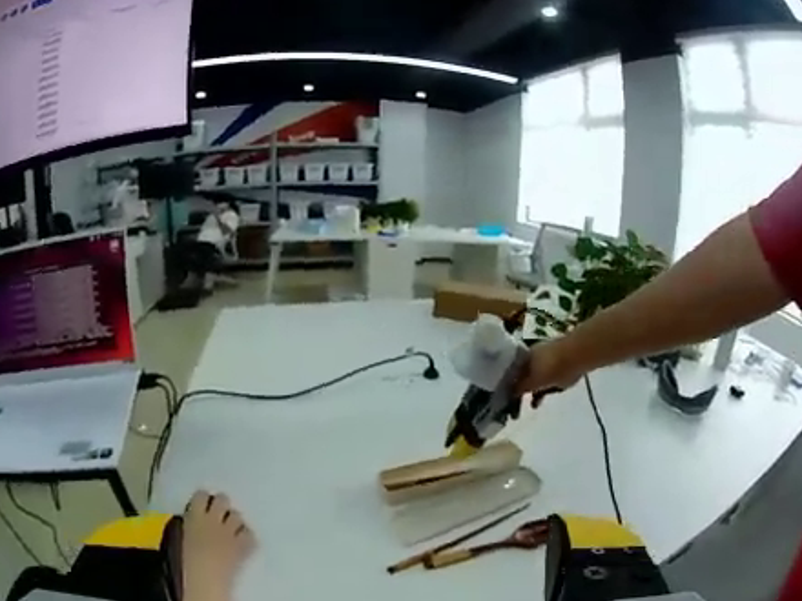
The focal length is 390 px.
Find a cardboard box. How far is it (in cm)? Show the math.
Position in the image: (458, 301)
Edges: (434, 298), (519, 308)
Apparent size = sqrt((519 - 434)^2 + (308 - 298)^2) = 86 px
Real size: about 27.5 cm
Depth = focal length * real size / apparent size = 390 * 27.5 / 86 = 124.7 cm
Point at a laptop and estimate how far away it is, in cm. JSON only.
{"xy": [50, 301], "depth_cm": 47.4}
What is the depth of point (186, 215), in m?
3.797
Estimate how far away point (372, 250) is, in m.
3.227
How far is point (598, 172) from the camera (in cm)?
301.9
